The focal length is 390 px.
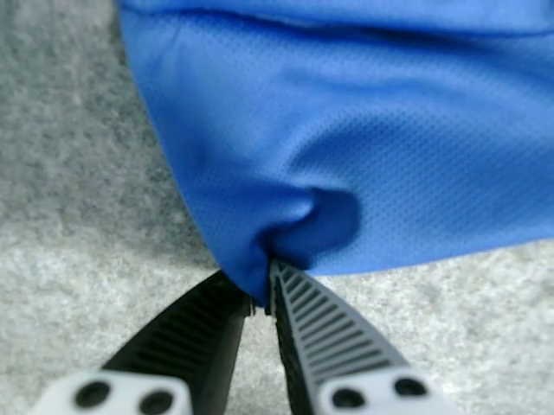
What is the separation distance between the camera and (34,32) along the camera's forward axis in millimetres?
90

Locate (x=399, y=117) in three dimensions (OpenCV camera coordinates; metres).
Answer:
(0.031, -0.021, 0.094)

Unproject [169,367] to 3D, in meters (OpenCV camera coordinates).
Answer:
(-0.021, 0.034, 0.082)

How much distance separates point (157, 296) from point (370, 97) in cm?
8.6

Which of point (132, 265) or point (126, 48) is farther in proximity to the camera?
point (132, 265)

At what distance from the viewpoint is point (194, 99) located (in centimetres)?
9.4

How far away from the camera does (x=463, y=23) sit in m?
0.09

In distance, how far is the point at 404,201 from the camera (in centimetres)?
10.4

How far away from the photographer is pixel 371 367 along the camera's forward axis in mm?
79

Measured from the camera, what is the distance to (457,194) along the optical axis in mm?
102

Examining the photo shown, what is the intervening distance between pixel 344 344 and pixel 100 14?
3.55 inches

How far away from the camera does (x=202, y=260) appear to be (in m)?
0.12

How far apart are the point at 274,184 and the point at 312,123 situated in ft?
0.06

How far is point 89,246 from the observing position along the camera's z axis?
117 mm

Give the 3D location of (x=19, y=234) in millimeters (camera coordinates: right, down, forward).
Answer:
(-73, 9, 115)

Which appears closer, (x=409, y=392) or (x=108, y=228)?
(x=409, y=392)

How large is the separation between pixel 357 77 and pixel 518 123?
0.131ft

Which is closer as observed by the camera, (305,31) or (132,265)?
(305,31)

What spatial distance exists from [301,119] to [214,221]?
1.42 inches

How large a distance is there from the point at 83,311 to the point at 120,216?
0.04 meters

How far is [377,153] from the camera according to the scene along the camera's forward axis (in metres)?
0.10
